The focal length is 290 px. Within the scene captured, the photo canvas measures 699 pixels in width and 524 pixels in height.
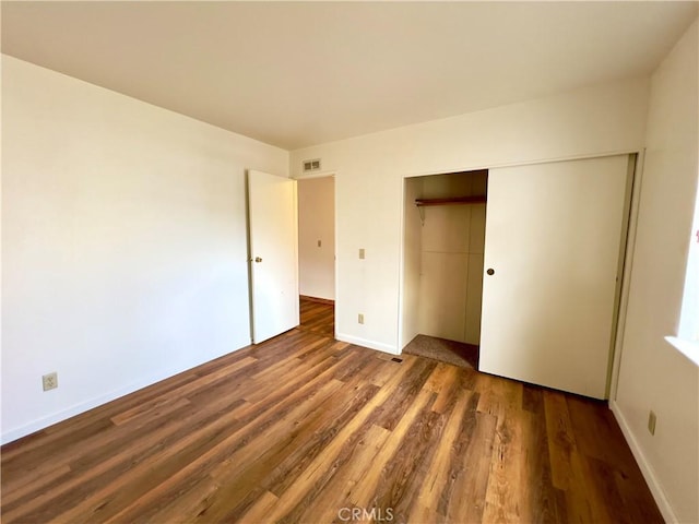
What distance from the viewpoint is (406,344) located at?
3.30m

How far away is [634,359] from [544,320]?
59 centimetres

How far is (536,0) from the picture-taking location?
1302mm

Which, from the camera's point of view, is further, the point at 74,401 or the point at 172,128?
the point at 172,128

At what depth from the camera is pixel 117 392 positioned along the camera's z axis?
2.25 meters

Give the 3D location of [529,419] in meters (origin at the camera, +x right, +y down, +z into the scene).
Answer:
(1.26, 1.10, 2.01)

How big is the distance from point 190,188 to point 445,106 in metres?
2.35

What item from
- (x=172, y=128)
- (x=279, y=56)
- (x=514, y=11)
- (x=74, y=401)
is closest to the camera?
(x=514, y=11)

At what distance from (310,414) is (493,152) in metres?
2.53

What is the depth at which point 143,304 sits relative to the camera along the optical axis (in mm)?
2375

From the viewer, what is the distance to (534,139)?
224cm

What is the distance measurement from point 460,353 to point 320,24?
305 centimetres

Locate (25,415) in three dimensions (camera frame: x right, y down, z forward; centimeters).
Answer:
(-208, 98, 184)

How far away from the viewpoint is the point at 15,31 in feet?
4.91

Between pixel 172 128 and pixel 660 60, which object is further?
pixel 172 128

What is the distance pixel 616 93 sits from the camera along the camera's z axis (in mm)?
1967

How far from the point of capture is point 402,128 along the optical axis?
2844 mm

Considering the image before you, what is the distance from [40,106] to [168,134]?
0.77 metres

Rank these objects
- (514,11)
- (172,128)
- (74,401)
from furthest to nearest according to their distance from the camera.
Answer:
(172,128) > (74,401) > (514,11)

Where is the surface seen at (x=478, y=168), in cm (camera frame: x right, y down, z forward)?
(113, -81, 250)

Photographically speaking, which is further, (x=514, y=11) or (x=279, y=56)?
(x=279, y=56)

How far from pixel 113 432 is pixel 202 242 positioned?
1589mm

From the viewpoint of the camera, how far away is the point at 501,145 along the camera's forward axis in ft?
7.81
